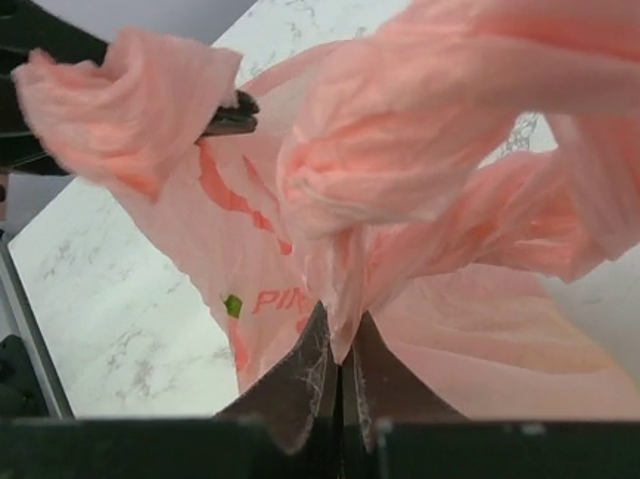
Compute the norm of the vector from the spot at [230, 251] to the spot at [118, 210].
[a] 451 mm [b] 637 mm

[a]

depth check: the spot at [456, 83] vs the spot at [609, 335], which is farther
[a] the spot at [609, 335] [b] the spot at [456, 83]

[a]

please estimate depth for the spot at [118, 210]
[a] 976 mm [b] 667 mm

[b]

Estimate the real-world distance between the spot at [98, 299] and the spot at [609, 335].
[a] 483 mm [b] 147 mm [c] 266 mm [d] 81 mm

[a]

Report the depth value at the spot at [34, 72].
[a] 281 mm [b] 150 mm

[b]

Find the real distance, not the image one, between the spot at [34, 72] and the spot at [456, 83].
[a] 998 mm [b] 483 mm [c] 113 mm [d] 234 mm

[c]

please estimate depth for the spot at [98, 299]
[a] 195 mm [b] 608 mm [c] 1072 mm [d] 344 mm

[b]

